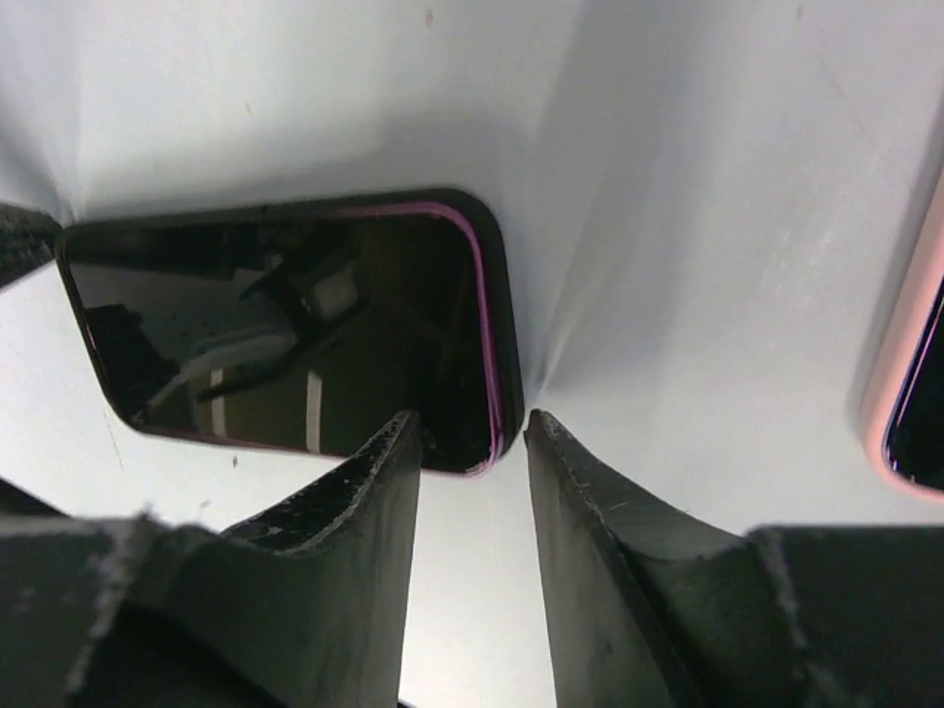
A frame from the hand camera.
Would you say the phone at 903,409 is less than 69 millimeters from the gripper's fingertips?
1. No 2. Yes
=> 1
